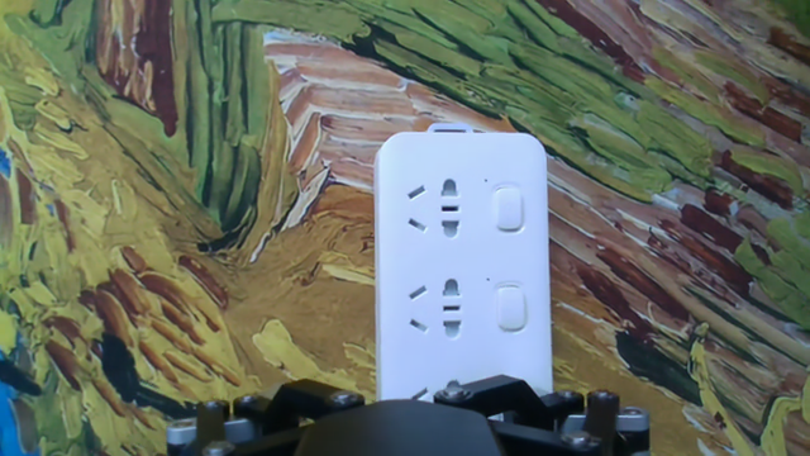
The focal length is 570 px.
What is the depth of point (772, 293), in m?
0.287
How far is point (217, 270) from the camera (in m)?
0.251
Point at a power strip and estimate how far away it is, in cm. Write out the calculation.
Location: (460, 177)
Opposite edges: (376, 263), (547, 260)
Size in pixels = sqrt((547 - 376)^2 + (263 - 260)^2) = 171 px
True size ≈ 7.2 cm
Depth = focal length * true size / size in pixels = 570 * 7.2 / 171 = 24.0 cm
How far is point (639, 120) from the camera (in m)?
0.280
